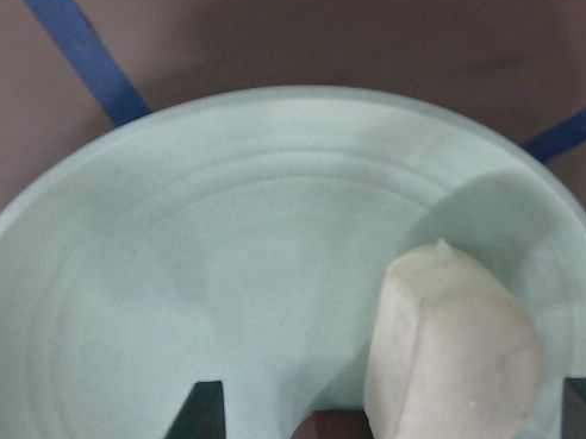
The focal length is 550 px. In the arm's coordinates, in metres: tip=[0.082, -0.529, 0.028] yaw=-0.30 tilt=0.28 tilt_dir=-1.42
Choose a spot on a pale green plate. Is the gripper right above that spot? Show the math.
Pale green plate: pixel (217, 240)
Where the gripper would land: (388, 392)
Offset right in the image ≈ -0.047 m
Offset up in the image ≈ 0.042 m
Image right, in the arm's axes = (cos(yaw), sin(yaw)) = (cos(-0.30), sin(-0.30)) = (0.955, -0.296)
Image up, in the arm's axes = (-sin(yaw), cos(yaw)) = (0.296, 0.955)
Move = offset right × image right + offset up × image up = -0.047 × (0.955, -0.296) + 0.042 × (0.296, 0.955) = (-0.032, 0.054) m
Goal = tip + move = (0.082, -0.529) + (-0.032, 0.054) = (0.050, -0.475) m
Distance to move = √((-0.032)² + 0.054²) = 0.063 m
Lined up (within 0.02 m)? 0.063 ≥ 0.02, so no
